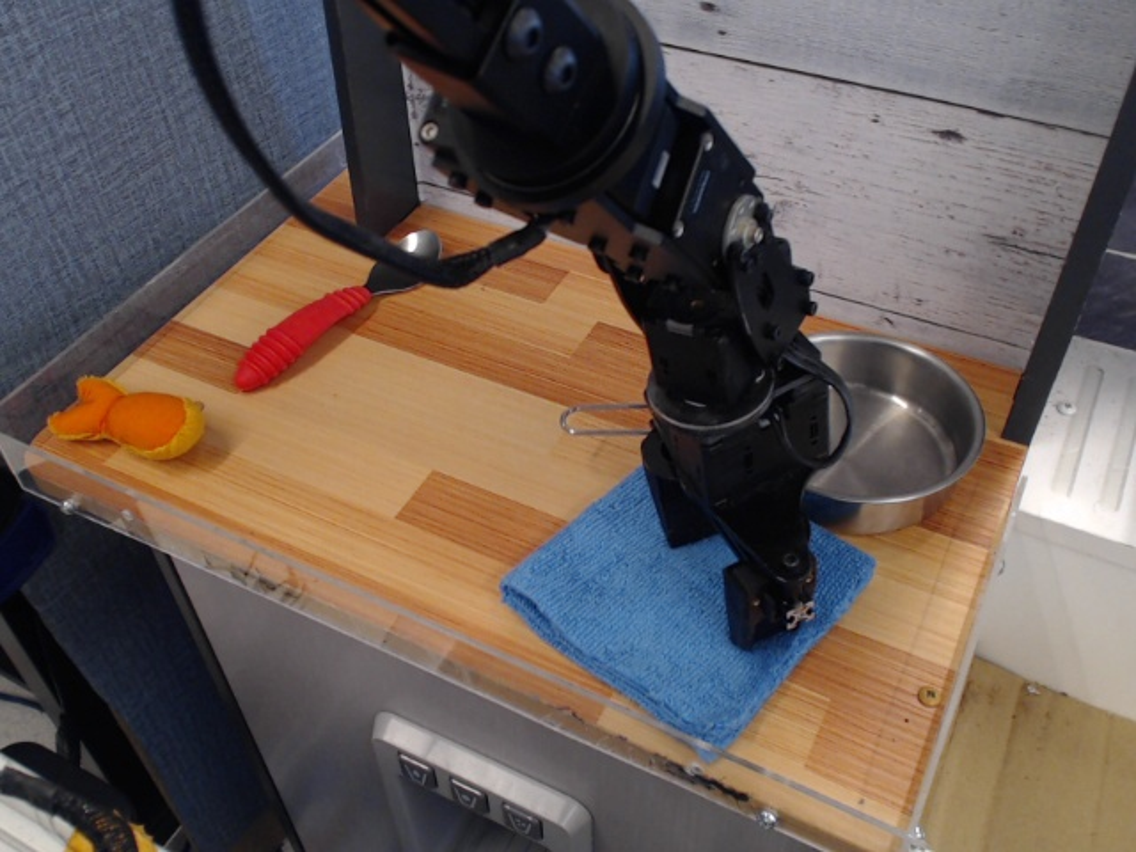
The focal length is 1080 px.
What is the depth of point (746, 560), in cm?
36.7
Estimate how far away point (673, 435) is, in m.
0.364
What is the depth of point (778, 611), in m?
0.355
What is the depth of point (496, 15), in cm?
19.5
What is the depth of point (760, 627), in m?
0.386
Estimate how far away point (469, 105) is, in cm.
22.2
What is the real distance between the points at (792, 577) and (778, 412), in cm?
5.2
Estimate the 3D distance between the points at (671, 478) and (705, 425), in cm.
7.9
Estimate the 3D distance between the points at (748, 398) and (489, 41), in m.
0.163
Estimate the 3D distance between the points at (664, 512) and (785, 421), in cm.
9.1
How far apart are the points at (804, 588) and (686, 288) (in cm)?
11.4
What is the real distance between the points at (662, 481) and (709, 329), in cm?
11.1
